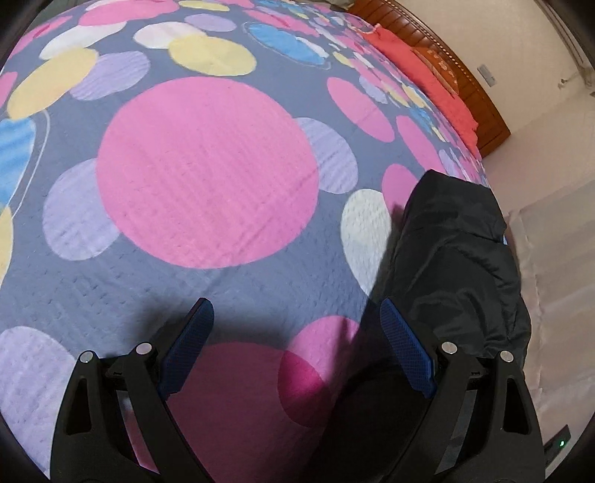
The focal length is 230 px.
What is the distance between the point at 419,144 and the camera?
1.182 feet

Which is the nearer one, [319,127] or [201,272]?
[201,272]

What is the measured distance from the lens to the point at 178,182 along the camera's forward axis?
0.382 feet

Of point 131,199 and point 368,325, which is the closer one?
point 131,199

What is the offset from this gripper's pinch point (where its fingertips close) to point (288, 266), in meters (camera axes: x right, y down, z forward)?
(-0.006, -0.019, 0.010)

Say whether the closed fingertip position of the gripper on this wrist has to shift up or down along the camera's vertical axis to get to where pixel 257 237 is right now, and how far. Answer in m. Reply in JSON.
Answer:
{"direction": "up", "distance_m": 0.037}

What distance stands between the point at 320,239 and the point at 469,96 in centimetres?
174.6

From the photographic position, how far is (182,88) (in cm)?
13.4

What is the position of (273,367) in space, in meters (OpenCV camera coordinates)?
(-0.014, 0.071, 0.113)

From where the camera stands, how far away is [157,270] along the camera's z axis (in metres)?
0.097

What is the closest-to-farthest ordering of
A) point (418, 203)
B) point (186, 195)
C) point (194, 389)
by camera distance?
point (194, 389) → point (186, 195) → point (418, 203)

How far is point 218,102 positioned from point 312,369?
0.204 m

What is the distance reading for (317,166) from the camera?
18.6 cm

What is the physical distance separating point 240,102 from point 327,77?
0.183m

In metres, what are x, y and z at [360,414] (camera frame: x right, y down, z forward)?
(0.034, 0.096, 0.096)

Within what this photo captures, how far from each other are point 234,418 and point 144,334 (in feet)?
0.208

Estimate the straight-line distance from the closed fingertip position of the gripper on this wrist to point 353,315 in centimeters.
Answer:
5.1

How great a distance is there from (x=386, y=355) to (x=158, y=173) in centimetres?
16.8

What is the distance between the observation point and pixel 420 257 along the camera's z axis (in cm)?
14.8

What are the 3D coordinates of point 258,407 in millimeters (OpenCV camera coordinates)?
(-22, 92, 100)

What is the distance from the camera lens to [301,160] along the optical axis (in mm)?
178

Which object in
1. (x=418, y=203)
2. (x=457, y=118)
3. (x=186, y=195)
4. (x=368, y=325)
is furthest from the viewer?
(x=457, y=118)

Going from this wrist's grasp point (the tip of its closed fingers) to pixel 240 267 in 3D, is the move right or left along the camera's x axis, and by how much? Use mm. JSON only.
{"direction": "left", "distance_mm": 32}

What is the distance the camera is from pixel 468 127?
913 mm

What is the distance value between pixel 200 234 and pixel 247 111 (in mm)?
114

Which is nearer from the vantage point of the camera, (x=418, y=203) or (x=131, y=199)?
(x=131, y=199)

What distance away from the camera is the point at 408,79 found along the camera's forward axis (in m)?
0.799
